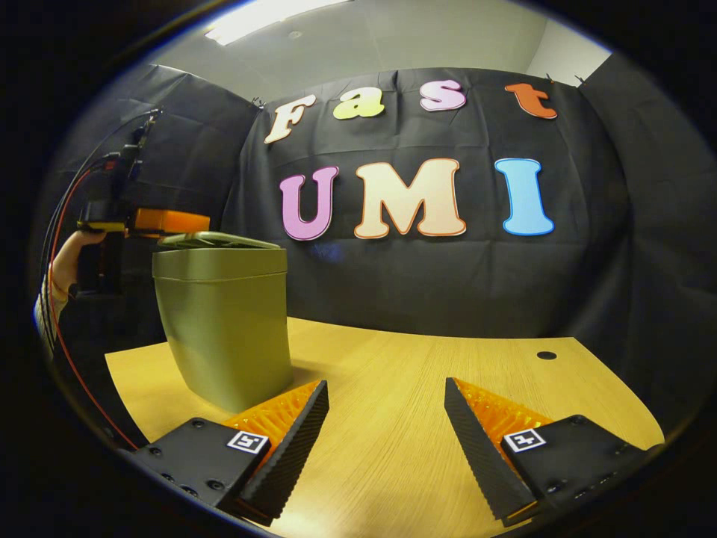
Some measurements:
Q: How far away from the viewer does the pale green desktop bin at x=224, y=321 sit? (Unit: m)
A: It's about 0.288 m away.
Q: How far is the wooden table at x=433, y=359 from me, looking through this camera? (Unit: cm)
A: Depth: 53.5 cm.
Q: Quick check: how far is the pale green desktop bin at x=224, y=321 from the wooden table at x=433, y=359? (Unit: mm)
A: Looks like 482 mm.
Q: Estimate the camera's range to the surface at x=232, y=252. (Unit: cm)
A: Depth: 29.9 cm.
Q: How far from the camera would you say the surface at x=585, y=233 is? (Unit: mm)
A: Close to 472 mm.
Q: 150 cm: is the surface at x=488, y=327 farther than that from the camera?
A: nope
